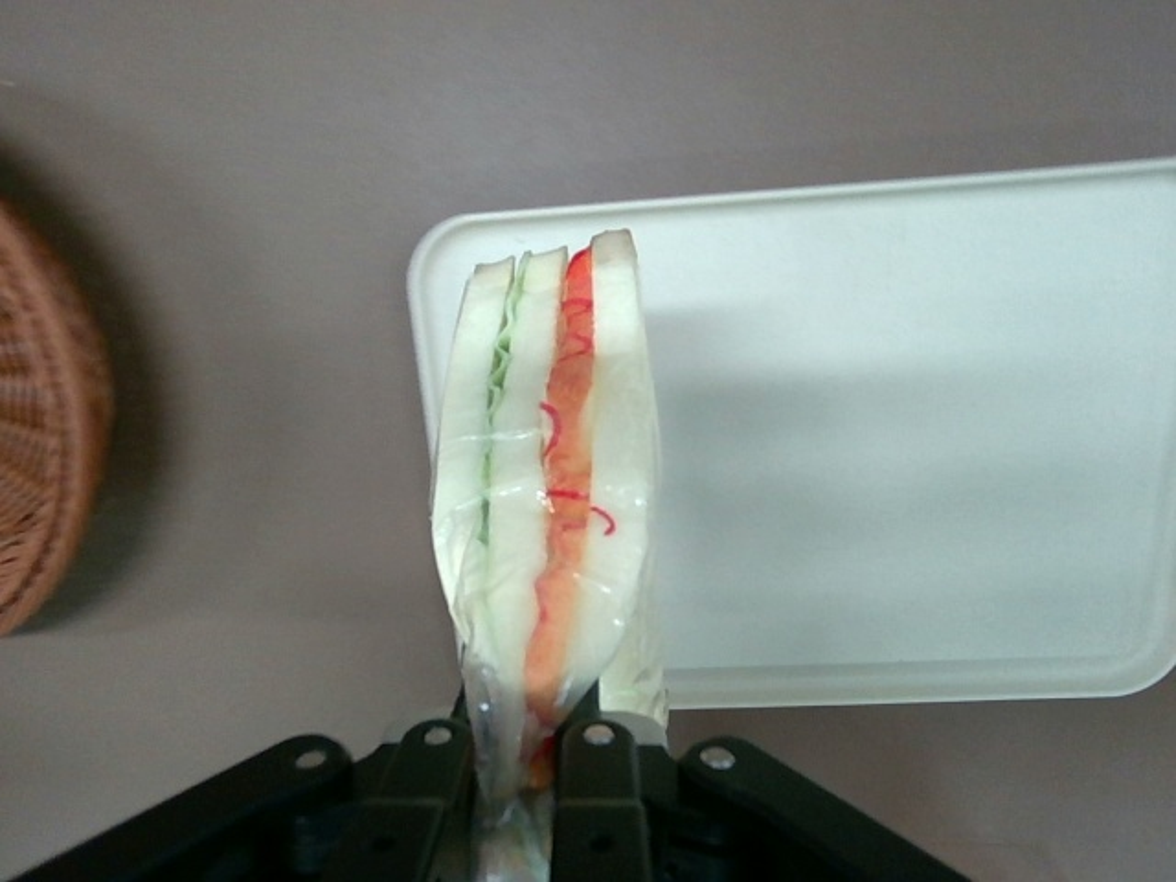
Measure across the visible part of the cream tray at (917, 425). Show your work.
Physical span ≈ 26.9 cm
Edges: (788, 191), (830, 703)
Apparent span = sqrt((830 - 788)^2 + (703 - 191)^2) = 514 px
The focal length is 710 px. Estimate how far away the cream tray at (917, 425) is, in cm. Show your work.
Distance from the camera = focal length * physical span / apparent span = 710 * 26.9 / 514 = 37.2 cm
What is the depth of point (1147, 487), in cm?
35.2
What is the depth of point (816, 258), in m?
0.33
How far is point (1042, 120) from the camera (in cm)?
31.3
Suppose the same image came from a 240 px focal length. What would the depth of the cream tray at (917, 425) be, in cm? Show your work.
Distance from the camera = focal length * physical span / apparent span = 240 * 26.9 / 514 = 12.6 cm
